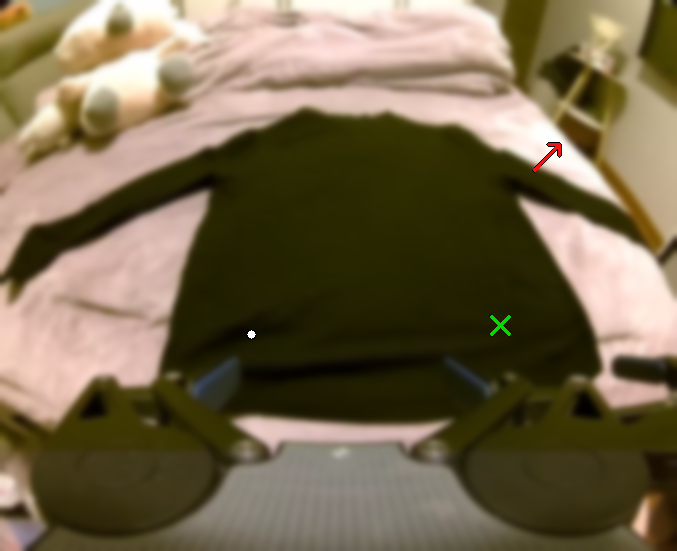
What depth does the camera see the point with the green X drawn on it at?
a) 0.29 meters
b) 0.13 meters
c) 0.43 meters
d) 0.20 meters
a

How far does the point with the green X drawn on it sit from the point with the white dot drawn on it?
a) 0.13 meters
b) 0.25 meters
b

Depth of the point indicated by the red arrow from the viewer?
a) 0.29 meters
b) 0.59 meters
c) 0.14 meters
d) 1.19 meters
b

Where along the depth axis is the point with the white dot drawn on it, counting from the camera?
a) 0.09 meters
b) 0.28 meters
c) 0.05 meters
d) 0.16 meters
b

